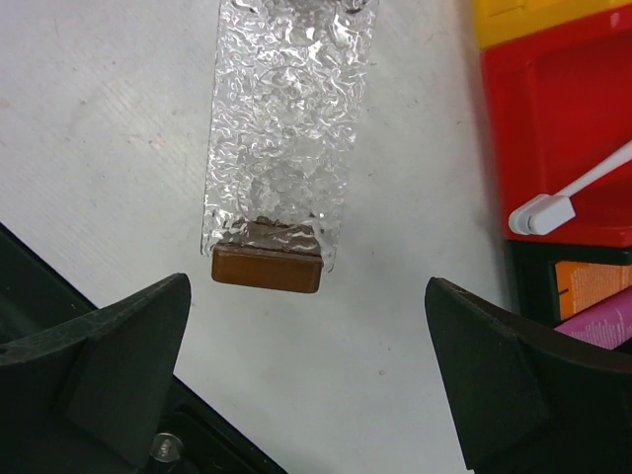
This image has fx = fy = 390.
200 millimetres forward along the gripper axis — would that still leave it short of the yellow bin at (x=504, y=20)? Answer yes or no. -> No
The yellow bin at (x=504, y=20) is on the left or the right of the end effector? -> It's right for the yellow bin at (x=504, y=20).
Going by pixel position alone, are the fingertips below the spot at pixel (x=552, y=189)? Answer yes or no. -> Yes.
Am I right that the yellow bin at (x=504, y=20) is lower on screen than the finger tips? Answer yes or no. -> No.
